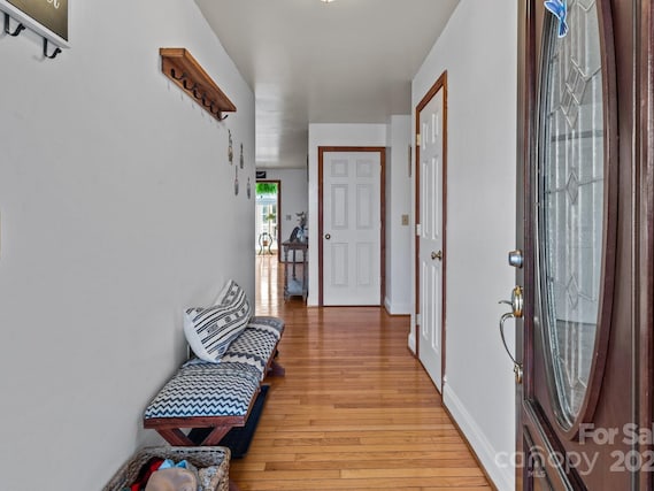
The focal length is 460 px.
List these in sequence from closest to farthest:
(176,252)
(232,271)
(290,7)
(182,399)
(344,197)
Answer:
1. (182,399)
2. (176,252)
3. (290,7)
4. (232,271)
5. (344,197)

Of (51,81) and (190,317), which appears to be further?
(190,317)

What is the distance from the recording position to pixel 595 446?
0.62 metres

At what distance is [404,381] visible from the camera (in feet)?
10.9

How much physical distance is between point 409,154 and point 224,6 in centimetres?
307

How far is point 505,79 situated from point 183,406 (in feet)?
6.09

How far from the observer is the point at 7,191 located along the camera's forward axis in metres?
1.06

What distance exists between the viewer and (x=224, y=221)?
10.7 feet

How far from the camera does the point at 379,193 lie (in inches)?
240

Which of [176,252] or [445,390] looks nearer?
[176,252]

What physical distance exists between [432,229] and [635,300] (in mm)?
2856

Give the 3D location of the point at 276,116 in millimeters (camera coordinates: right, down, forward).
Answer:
(-603, -1538, 5508)

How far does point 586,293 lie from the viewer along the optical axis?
710 millimetres

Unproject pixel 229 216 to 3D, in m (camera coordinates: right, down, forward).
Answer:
(-0.72, -0.21, 3.40)

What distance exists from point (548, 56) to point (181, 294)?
76.0 inches

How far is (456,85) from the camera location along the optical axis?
2.65 metres

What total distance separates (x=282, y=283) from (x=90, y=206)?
6.84 metres

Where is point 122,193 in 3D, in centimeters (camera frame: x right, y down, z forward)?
(-73, -18, 164)

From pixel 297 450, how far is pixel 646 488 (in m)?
2.06

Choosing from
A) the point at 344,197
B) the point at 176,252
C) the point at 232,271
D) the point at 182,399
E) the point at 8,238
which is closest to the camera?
the point at 8,238

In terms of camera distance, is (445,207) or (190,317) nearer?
(190,317)

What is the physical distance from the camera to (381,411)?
110 inches

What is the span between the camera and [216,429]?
191 centimetres
